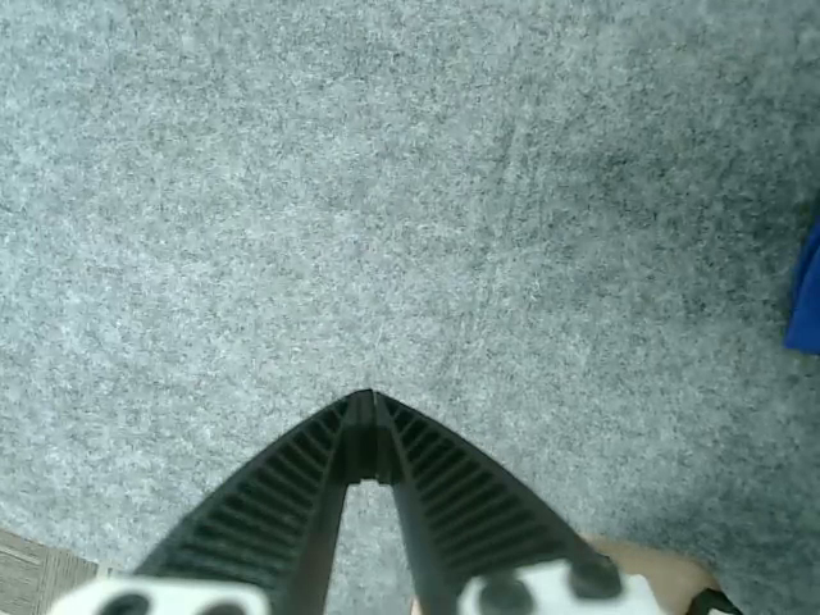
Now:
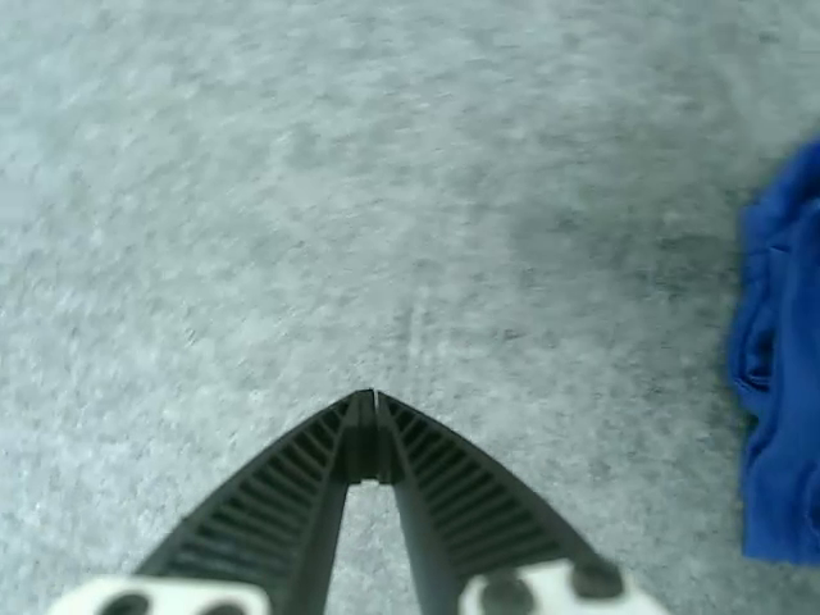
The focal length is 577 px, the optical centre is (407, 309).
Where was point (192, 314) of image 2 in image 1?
[280, 126]
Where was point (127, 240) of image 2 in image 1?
[215, 42]
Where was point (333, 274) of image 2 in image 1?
[432, 88]
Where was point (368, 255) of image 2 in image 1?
[471, 68]
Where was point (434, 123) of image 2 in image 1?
out of view
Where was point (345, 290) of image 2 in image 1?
[443, 106]
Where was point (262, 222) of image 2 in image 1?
[358, 27]
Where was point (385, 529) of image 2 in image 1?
[465, 358]
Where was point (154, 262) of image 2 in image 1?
[242, 67]
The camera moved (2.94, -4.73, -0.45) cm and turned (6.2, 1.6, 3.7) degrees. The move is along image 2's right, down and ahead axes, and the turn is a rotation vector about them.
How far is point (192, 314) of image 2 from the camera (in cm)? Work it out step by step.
Same point in image 1: (280, 126)
Lens distortion: small
Corrected for the turn = (280, 126) rotated by (-6.2, -1.6, -3.7) degrees = (257, 200)
Shift in y = 200 - 314 = -114 px
Pixels from centre = 200 - 309 = -109 px
Depth = (focal length × move down - pixels from centre × move ahead) / shift = (577 × (-4.73) - (-109) × (-0.45)) / (-114) = (-2729.21 - 49.05) / (-114) = -2778.26 / (-114) = 24.4 cm
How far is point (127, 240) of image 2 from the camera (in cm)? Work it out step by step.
Same point in image 1: (215, 42)
Lens distortion: small
Corrected for the turn = (215, 42) rotated by (-6.2, -1.6, -3.7) degrees = (191, 125)
Shift in y = 125 - 240 = -115 px
Pixels from centre = 125 - 309 = -184 px
Depth = (focal length × move down - pixels from centre × move ahead) / shift = (577 × (-4.73) - (-184) × (-0.45)) / (-115) = (-2729.21 - 82.8) / (-115) = -2812.01 / (-115) = 24.5 cm
